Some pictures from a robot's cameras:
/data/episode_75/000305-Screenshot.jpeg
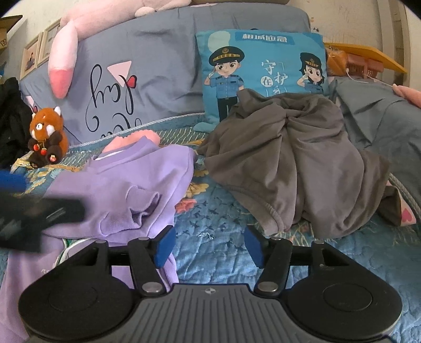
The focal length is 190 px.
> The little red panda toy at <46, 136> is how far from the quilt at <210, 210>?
around 68.6 cm
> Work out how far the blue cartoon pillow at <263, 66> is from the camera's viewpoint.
around 45.2 cm
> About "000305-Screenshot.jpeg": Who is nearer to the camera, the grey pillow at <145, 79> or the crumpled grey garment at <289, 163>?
the crumpled grey garment
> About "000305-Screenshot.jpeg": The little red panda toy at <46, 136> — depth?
around 52.0 cm
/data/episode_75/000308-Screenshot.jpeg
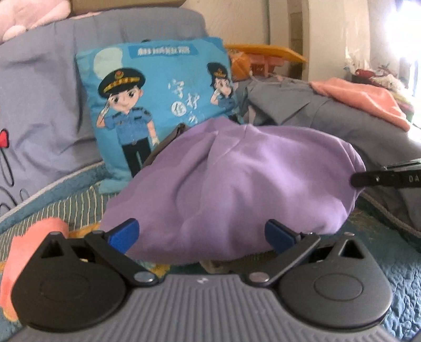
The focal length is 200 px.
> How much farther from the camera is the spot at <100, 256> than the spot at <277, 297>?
around 2.2 cm
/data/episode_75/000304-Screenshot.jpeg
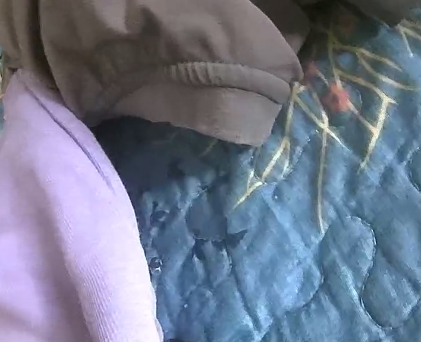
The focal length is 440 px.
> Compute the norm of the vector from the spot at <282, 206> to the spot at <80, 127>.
around 8.1 cm
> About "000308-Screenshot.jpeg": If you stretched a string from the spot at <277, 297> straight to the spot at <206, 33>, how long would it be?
around 67.5 cm
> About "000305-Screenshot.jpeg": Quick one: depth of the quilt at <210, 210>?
around 28.4 cm
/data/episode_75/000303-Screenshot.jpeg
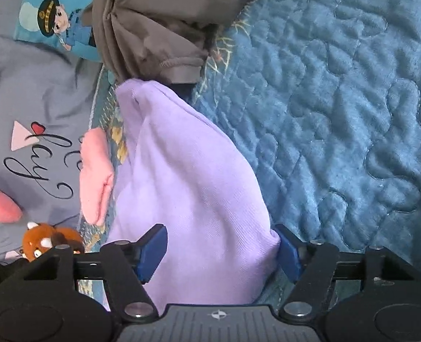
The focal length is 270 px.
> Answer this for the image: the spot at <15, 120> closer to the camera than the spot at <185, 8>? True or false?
false
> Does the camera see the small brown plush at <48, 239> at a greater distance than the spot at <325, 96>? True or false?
true
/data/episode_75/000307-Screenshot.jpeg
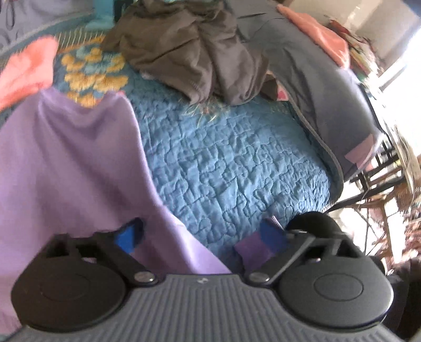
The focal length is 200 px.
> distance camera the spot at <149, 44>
around 28.3 cm
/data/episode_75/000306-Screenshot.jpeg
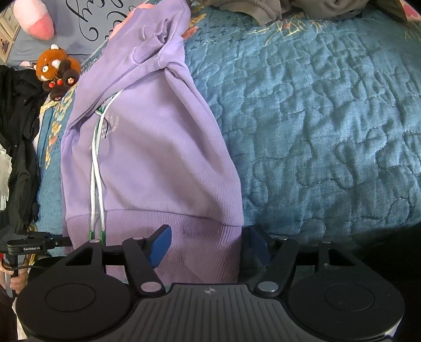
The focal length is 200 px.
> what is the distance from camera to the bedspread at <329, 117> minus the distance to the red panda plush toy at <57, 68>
around -38.5 cm
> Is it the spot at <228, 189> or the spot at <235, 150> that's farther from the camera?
the spot at <235, 150>
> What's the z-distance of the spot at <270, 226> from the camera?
around 14.5 cm
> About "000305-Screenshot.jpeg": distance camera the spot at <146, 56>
around 55.6 cm
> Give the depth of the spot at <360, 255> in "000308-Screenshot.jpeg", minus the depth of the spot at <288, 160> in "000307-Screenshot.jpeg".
-29.1 cm
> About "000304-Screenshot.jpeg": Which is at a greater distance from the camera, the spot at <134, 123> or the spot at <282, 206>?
the spot at <134, 123>
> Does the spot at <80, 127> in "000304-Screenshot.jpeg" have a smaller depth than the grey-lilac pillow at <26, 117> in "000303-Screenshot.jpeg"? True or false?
true
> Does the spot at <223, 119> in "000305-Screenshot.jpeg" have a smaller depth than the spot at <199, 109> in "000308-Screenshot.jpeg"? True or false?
false
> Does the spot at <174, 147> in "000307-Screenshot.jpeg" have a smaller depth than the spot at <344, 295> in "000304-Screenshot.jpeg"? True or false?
false
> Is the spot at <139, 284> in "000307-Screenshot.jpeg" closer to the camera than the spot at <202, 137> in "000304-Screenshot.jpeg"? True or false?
true
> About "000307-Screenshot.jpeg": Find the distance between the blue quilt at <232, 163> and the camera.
around 30.9 cm
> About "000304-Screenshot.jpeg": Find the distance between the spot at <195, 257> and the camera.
around 16.8 cm
